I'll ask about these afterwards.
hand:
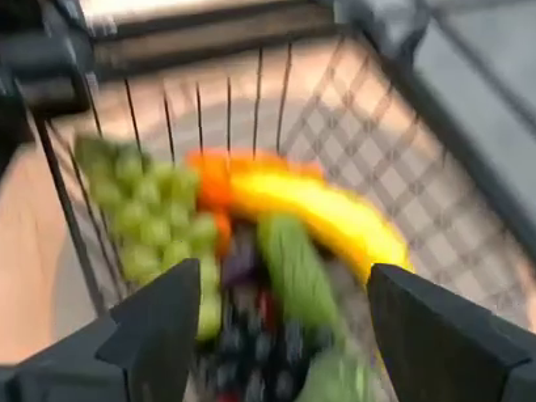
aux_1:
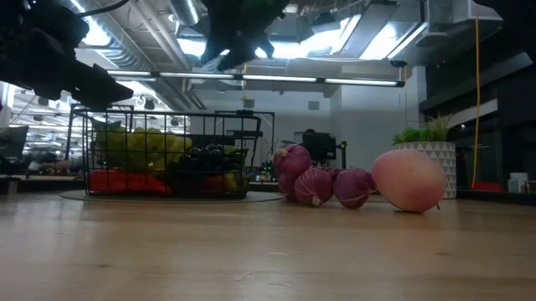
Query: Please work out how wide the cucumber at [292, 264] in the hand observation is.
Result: 3.5 cm
